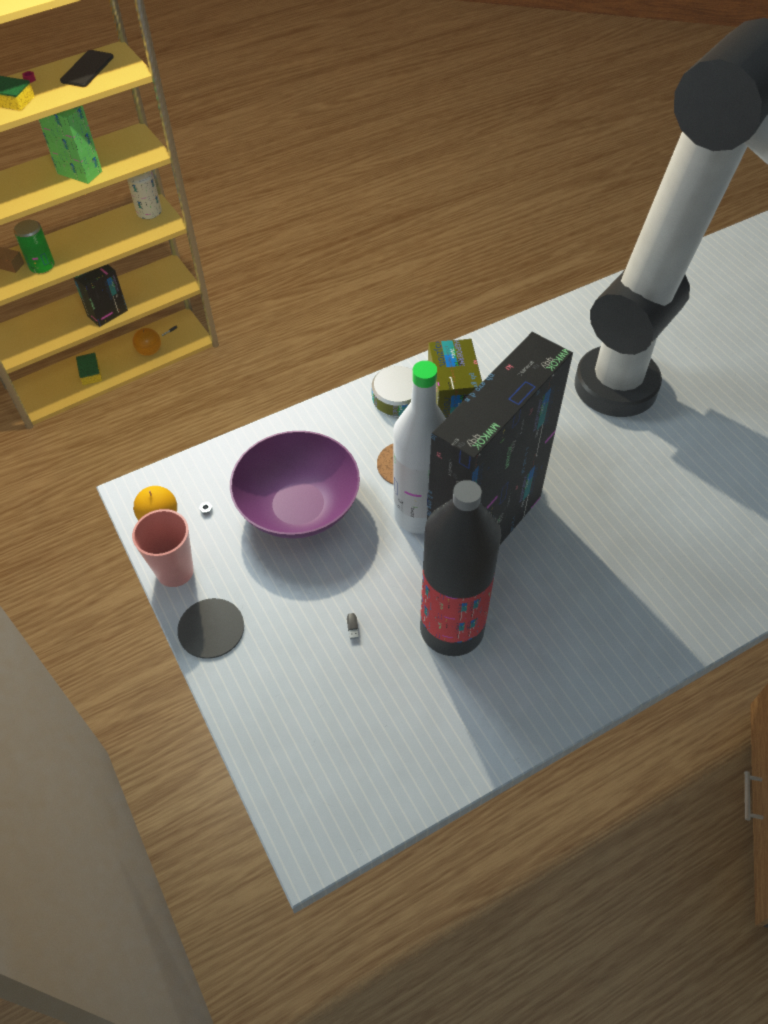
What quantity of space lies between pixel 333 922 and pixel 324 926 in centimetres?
1.9

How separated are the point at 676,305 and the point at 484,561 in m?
0.554

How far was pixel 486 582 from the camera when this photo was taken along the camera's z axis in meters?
1.066

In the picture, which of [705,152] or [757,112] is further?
[705,152]

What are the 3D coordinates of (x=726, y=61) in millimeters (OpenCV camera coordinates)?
(367, -483, 965)

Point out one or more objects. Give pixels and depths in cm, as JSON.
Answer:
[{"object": "bottle", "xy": [415, 449], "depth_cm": 116.0}, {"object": "box", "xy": [503, 433], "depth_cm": 104.5}]

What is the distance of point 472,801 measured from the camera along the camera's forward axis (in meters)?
1.090

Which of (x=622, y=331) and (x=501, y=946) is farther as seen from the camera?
(x=501, y=946)

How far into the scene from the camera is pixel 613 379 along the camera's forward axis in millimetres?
1411

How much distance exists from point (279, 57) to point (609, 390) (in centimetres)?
296.8

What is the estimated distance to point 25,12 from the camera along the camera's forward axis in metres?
1.831

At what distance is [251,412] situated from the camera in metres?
2.612

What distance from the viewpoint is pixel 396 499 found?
1280mm

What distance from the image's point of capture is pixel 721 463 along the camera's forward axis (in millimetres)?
1383

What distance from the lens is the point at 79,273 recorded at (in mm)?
2327

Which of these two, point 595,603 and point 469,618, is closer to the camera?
point 469,618

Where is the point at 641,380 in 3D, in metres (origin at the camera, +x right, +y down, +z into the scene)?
(0.407, -0.208, 1.423)

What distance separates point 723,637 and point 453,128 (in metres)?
2.755
